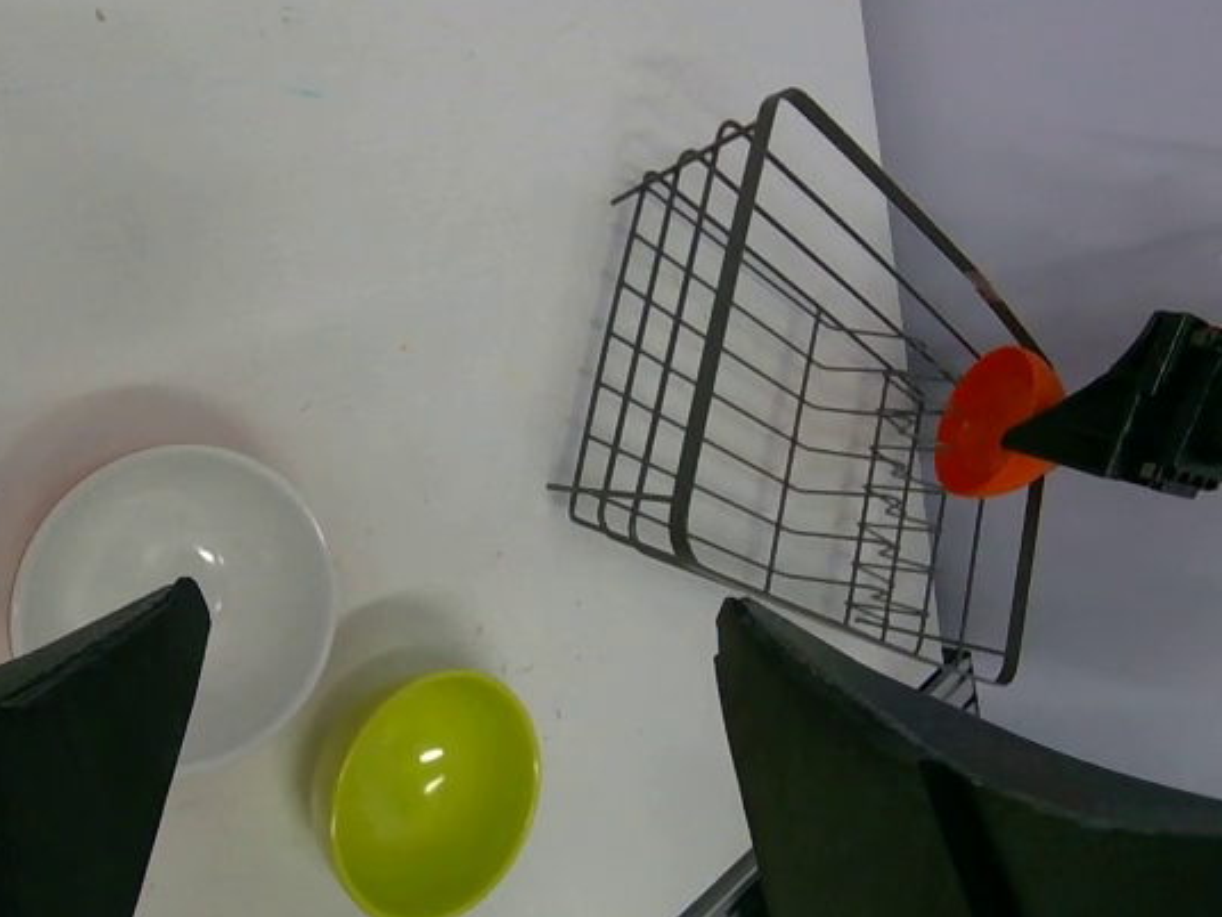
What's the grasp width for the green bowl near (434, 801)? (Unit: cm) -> 9.5
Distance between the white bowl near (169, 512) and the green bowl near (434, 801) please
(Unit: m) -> 0.188
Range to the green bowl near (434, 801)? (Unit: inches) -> 17.0
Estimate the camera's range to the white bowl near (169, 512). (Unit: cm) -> 36.0
